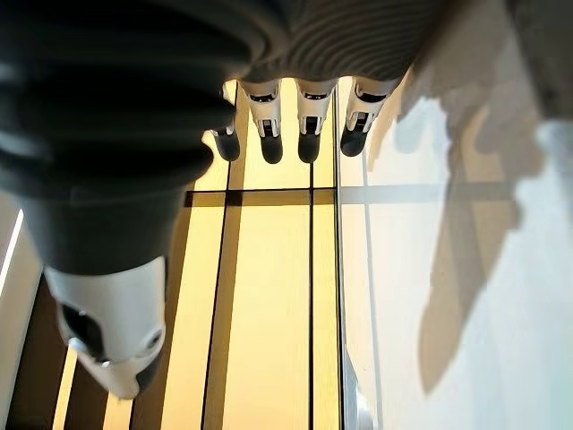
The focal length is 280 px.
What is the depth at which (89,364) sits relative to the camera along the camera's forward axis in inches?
2.76

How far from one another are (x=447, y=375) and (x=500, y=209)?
0.249 feet

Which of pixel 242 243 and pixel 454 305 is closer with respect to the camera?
pixel 454 305

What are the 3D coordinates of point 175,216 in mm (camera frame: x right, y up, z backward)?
(-24, 3, -68)

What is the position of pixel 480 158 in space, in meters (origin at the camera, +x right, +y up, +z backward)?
(0.061, 0.021, -0.084)

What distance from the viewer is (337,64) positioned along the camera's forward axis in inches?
3.49

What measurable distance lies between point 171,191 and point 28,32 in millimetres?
33

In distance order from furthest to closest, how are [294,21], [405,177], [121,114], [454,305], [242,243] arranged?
[242,243], [405,177], [454,305], [294,21], [121,114]

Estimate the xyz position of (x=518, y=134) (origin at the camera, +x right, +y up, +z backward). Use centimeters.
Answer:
(5.8, 2.2, -6.7)

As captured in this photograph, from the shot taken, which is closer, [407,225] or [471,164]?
[471,164]

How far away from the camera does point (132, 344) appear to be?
7.1 centimetres

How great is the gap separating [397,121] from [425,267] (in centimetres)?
8.0

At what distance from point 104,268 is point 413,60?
0.12 metres

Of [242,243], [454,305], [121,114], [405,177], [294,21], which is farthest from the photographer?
[242,243]

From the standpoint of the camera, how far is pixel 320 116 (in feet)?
0.45

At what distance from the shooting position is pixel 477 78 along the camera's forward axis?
0.08 metres

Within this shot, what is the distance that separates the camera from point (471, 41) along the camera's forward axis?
0.08m

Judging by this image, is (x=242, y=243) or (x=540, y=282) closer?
(x=540, y=282)

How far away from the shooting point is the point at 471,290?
0.10 metres

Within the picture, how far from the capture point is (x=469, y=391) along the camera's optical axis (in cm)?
9.8

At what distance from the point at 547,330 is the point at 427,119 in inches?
3.42

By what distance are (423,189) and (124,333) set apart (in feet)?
0.41

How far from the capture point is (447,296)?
11.2 cm
